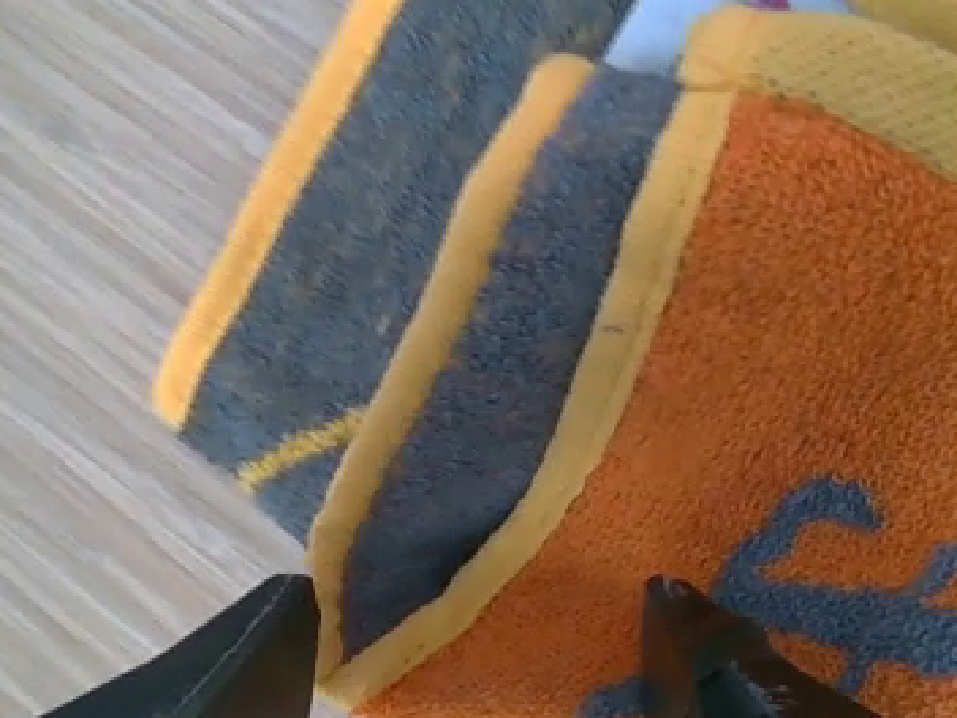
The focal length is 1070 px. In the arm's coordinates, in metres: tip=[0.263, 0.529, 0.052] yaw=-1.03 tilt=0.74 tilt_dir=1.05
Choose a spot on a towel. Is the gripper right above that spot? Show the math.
Towel: at (836, 330)
Going straight down, the gripper lands at: (473, 606)
Offset right in the picture: about 0.046 m
Offset up in the picture: about 0.041 m
Picture right, in the arm's axes = (cos(yaw), sin(yaw)) = (cos(-1.03), sin(-1.03)) = (0.515, -0.857)
Picture up, in the arm's axes = (-sin(yaw), cos(yaw)) = (0.857, 0.515)
Move = offset right * picture right + offset up * picture up = 0.046 * (0.515, -0.857) + 0.041 * (0.857, 0.515) = (0.059, -0.018) m
Target = tip + move = (0.263, 0.529) + (0.059, -0.018) = (0.322, 0.511) m
Length of the move = sqrt(0.059^2 + (-0.018)^2) = 0.062 m
Lined up (within 0.02 m)? 0.062 >= 0.02, so no
